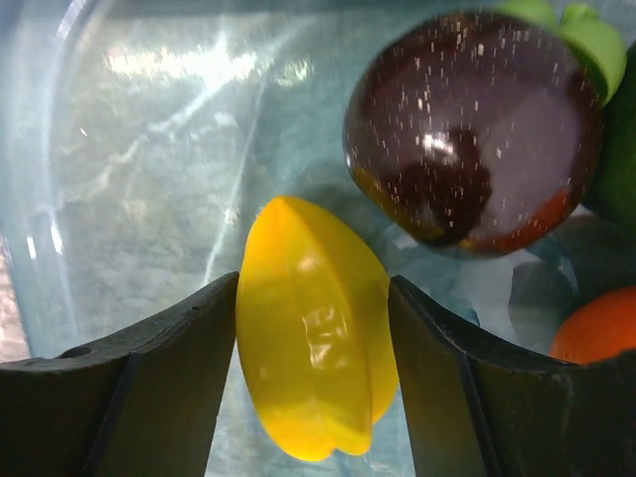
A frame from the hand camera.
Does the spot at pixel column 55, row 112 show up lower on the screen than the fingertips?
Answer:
no
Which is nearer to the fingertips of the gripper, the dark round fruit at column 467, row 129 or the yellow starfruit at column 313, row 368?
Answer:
yellow starfruit
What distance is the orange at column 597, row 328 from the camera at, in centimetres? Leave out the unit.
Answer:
12.3
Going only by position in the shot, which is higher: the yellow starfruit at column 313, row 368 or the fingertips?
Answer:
the fingertips
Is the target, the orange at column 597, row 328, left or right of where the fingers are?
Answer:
right
